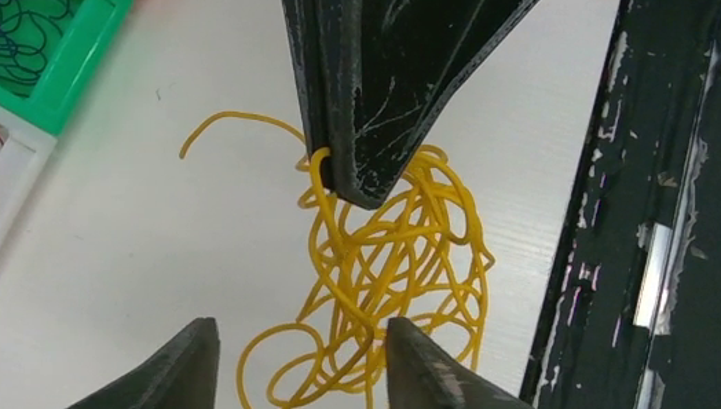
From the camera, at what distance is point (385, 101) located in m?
0.119

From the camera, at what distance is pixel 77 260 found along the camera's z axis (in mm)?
413

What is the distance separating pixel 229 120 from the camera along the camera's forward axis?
0.441 metres

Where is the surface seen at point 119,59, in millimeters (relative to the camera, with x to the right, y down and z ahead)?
(-188, -112, 457)

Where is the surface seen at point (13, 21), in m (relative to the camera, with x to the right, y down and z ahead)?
(-0.277, -0.146, 0.461)

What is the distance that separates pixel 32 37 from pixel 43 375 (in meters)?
0.262

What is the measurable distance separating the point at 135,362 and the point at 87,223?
0.359 ft

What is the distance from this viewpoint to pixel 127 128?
1.447 ft

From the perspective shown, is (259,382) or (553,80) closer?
(259,382)

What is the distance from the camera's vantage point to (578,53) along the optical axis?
1.473 ft

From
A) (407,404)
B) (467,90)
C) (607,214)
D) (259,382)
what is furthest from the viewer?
(467,90)

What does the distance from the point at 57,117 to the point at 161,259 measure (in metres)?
0.125

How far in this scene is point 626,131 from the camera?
43.2cm

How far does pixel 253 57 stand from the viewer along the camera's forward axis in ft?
1.492

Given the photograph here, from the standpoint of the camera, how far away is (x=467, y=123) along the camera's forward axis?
1.430 feet

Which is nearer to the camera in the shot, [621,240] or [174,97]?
[621,240]

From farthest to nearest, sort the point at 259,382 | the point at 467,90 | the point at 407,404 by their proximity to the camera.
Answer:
the point at 467,90
the point at 259,382
the point at 407,404

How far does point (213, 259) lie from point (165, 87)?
141 mm

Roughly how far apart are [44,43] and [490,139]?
1.143 ft

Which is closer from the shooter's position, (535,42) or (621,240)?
(621,240)

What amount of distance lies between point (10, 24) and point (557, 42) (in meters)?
0.420

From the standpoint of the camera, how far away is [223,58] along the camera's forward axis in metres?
0.455

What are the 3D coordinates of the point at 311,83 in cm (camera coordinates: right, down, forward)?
(-1.0, -2.3, 11.6)
